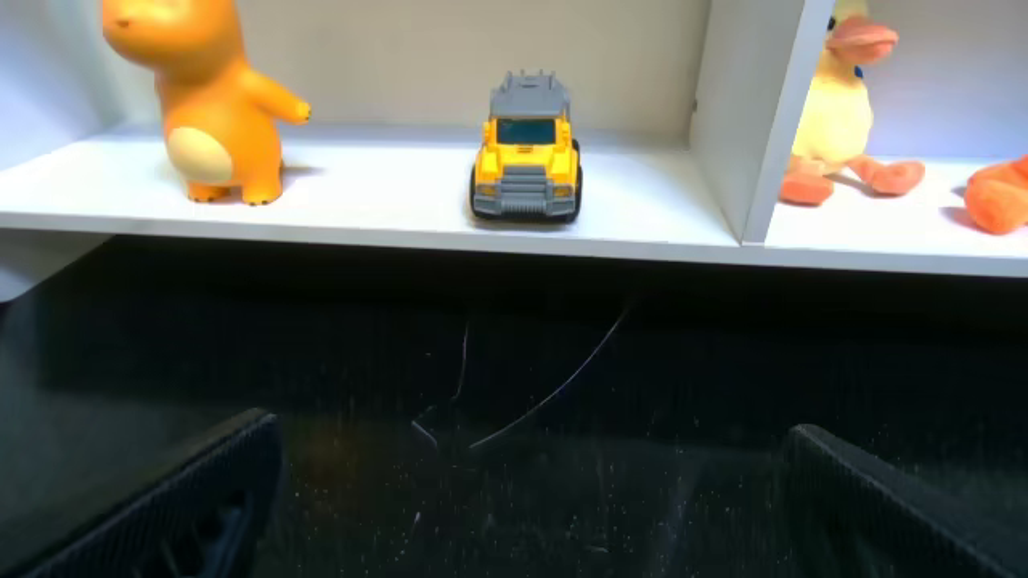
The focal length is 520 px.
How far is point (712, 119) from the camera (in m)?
0.354
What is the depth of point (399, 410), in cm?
30.6
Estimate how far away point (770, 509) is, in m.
0.248
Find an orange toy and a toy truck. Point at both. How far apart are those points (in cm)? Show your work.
Orange toy: pixel (998, 185), depth: about 27.7 cm
Toy truck: pixel (526, 175), depth: about 27.5 cm
Difference in the image plane: about 25.3 cm
Depth difference = 27.7 - 27.5 = 0.2 cm
Straight-line distance = sqrt(difference in the image plane^2 + depth difference^2) = sqrt(25.3^2 + 0.2^2) = 25.3 cm
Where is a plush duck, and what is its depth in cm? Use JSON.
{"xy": [837, 121], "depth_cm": 31.7}
